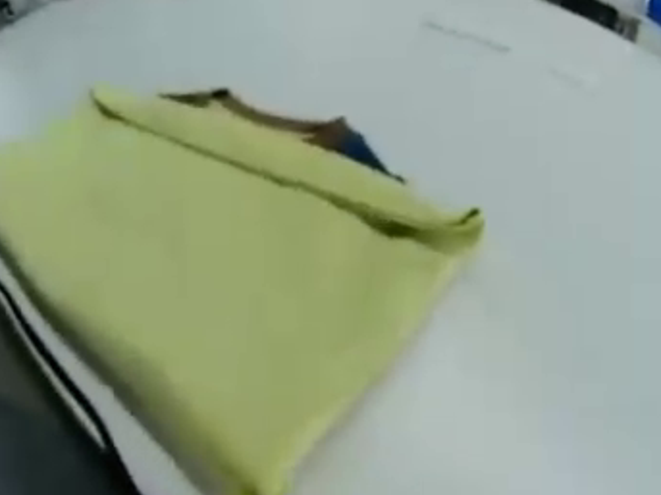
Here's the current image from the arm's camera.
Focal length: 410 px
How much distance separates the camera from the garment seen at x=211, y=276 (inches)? About 7.1 inches.
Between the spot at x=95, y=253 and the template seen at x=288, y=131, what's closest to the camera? The spot at x=95, y=253.
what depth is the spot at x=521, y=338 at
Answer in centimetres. About 17.7 centimetres.
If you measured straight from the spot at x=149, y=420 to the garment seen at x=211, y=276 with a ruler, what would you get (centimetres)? About 7.1 centimetres.
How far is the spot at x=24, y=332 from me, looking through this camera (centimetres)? About 17.3 centimetres.
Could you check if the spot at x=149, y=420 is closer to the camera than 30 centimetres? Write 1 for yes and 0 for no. 1
